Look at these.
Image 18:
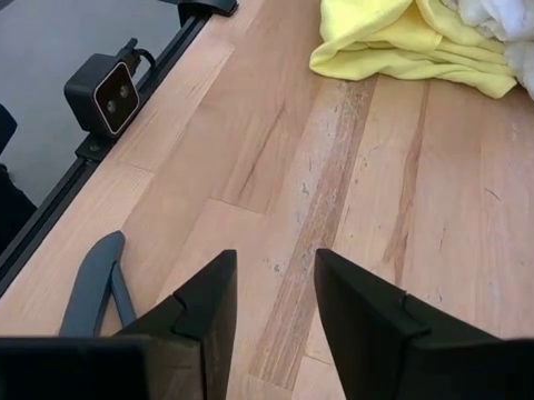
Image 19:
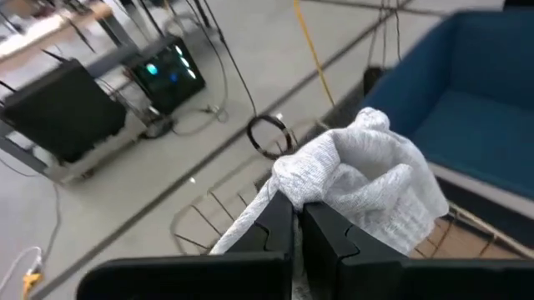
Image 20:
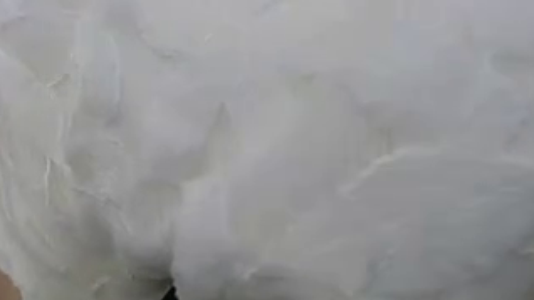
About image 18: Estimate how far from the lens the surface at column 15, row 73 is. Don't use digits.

One hundred fifty centimetres

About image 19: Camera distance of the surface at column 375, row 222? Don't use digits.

Twelve centimetres

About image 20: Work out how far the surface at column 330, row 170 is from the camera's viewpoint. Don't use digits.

Seven centimetres

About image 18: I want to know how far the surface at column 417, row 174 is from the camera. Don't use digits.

Twenty-nine centimetres

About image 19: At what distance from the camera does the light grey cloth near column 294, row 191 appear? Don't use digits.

Nine centimetres

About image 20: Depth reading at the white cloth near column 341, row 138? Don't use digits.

Seven centimetres

